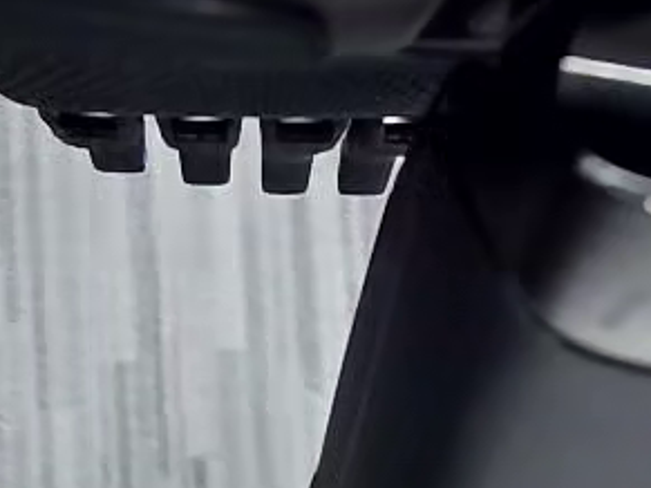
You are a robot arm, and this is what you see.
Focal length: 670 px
**Question:** Is the distance from the camera to pixel x=428, y=274 smaller than the distance from the camera to pixel x=195, y=352? (Y/N)
**Answer:** Y

**Question:** Based on this photo, what's the distance between pixel x=195, y=352 and pixel x=269, y=448? Roughly is fine. Use a full sentence.
**Answer:** The actual distance between pixel x=195, y=352 and pixel x=269, y=448 is close to 120 millimetres.

**Question:** what's the real distance pixel x=352, y=363 to pixel x=428, y=274
Roughly is fine. Use a full sentence.
**Answer:** The distance from pixel x=352, y=363 to pixel x=428, y=274 is 21 millimetres.

**Question:** How far from the camera would you say pixel x=247, y=10 is? Roughly is fine. Use a full sentence.
**Answer:** The camera sees pixel x=247, y=10 at a depth of 51 millimetres.

**Question:** What distance is pixel x=148, y=79 from the camera at? Roughly is fine. Use a full sentence.
**Answer:** Pixel x=148, y=79 lies at roughly 62 millimetres from the camera.

**Question:** How far into the scene is pixel x=352, y=363, counting from the camera? Roughly is fine. Use a full sentence.
**Answer:** From the lens, pixel x=352, y=363 is about 68 millimetres away.

**Question:** In this picture, how far from the camera is pixel x=57, y=256? Roughly is fine. Use a full sentence.
**Answer:** The distance between the lens and pixel x=57, y=256 is 569 millimetres.

**Question:** Distance of pixel x=269, y=448 from the lens? Roughly is fine. Use a full sentence.
**Answer:** From the viewpoint of this photo, pixel x=269, y=448 is 636 millimetres away.

